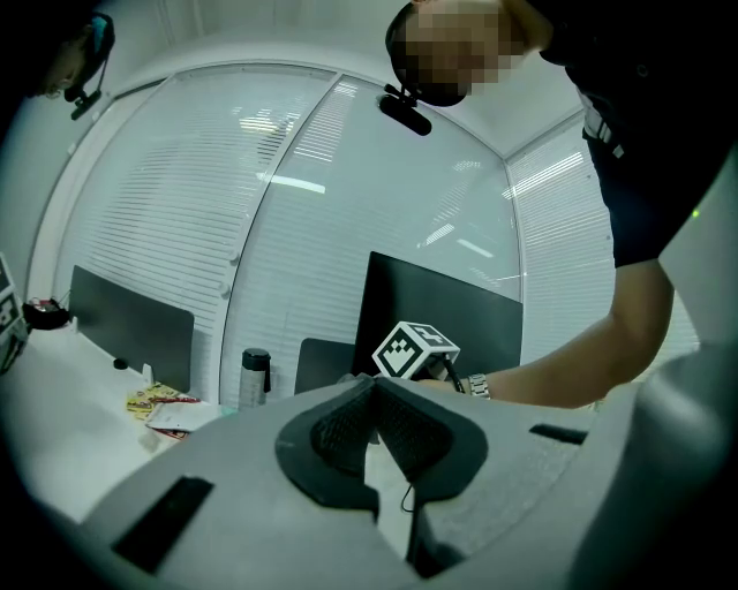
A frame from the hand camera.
- Locate a monitor with one point.
- x=444, y=318
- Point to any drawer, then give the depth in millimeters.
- I can't spot any drawer.
